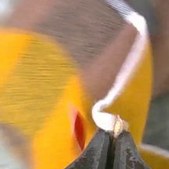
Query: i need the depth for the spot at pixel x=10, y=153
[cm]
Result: 27.7 centimetres
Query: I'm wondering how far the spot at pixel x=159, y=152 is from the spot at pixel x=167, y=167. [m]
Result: 0.013 metres
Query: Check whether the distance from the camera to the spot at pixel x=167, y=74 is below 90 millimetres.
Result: No
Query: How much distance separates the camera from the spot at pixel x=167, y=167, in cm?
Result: 23.2 centimetres
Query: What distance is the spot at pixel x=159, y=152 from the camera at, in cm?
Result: 23.9 centimetres
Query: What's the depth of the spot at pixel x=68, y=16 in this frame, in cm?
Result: 21.5 centimetres
